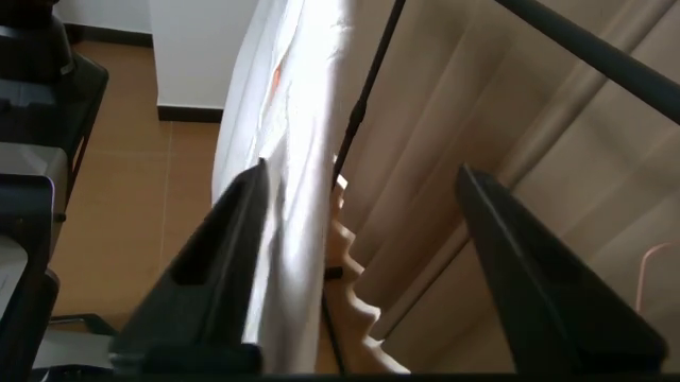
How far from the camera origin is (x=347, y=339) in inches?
49.83

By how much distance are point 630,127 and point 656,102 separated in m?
0.31

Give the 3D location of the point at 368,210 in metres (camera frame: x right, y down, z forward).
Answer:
(0.117, 0.073, 1.339)

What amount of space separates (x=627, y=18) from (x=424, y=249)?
0.70 metres

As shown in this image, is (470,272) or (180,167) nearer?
(470,272)

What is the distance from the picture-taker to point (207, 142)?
1.60m

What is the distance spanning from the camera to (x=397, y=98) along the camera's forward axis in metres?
1.08

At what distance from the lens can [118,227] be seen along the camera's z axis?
118.6cm

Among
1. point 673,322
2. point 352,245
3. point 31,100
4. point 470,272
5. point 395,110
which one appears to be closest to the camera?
point 31,100

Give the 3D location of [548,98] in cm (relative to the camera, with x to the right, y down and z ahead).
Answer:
(39.7, -17.7, 63.8)

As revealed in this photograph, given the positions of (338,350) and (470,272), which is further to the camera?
(338,350)

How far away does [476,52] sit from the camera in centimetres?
78.2

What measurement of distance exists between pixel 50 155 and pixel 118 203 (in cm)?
102.7

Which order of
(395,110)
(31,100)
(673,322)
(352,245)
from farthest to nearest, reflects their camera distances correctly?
1. (352,245)
2. (395,110)
3. (673,322)
4. (31,100)

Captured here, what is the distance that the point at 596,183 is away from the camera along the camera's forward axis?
571mm

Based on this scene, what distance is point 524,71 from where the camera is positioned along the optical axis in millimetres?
680

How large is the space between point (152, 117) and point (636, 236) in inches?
69.76

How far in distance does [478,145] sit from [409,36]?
41.7 cm

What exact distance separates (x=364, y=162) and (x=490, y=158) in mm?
598

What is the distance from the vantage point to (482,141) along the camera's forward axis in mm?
790

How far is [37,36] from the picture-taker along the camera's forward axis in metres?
0.36

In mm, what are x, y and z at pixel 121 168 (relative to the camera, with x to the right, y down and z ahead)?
(-868, -96, 1358)

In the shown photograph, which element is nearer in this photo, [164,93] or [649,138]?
[649,138]
